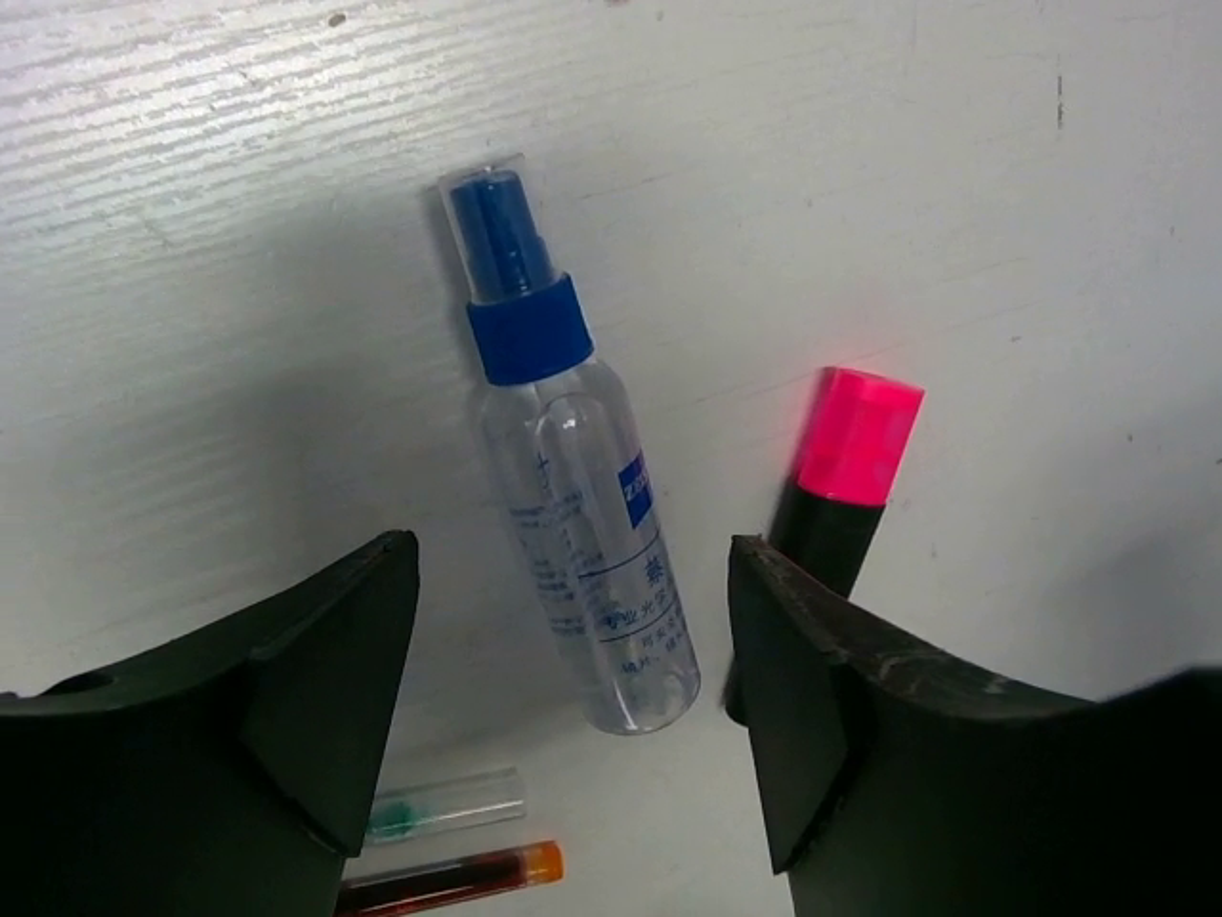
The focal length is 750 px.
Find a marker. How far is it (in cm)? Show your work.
Location: (863, 415)
Endpoints: (795, 463), (887, 495)
Size in pixels = sqrt((887 - 795)**2 + (495 - 463)**2) = 97 px
Real size ~ 2.6 cm
Distance = focal length * real size / size in pixels = 750 * 2.6 / 97 = 20.1 cm
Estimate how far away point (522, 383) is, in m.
0.15
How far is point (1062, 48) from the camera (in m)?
0.19
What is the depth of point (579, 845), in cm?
22.3
